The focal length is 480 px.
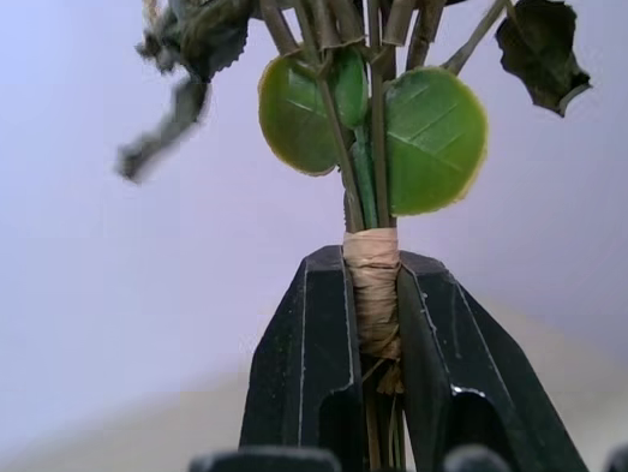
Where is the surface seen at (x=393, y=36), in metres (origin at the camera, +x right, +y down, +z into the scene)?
(0.016, -0.039, 0.092)

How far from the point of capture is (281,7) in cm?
9.9

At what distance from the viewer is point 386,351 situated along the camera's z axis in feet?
0.28

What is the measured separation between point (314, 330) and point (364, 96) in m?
0.05

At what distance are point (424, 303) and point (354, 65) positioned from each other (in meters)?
0.05

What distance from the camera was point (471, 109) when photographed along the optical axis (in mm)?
90

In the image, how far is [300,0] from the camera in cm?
9.5

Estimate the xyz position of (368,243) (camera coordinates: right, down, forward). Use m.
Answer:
(0.010, 0.001, 0.090)

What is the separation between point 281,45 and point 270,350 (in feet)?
0.21

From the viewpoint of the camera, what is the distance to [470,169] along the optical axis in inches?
3.58

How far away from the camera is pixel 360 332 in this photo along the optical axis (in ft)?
0.28

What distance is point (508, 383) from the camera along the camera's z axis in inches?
2.47

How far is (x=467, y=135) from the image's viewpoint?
0.09m

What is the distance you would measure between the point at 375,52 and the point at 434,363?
0.203 ft

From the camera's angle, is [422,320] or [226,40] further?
[226,40]
